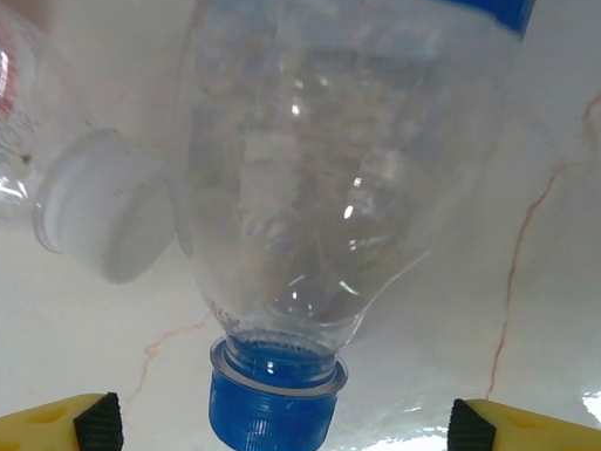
> how should the end effector move to reach the blue-capped bottle, relative to itself
Right by 0.5 centimeters, then up by 4.4 centimeters, then forward by 1.0 centimeters
> The blue cap sideways from the fingers: how far?
Left by 0.3 centimeters
> What distance separates the blue cap from the camera?
Approximately 9.7 centimeters
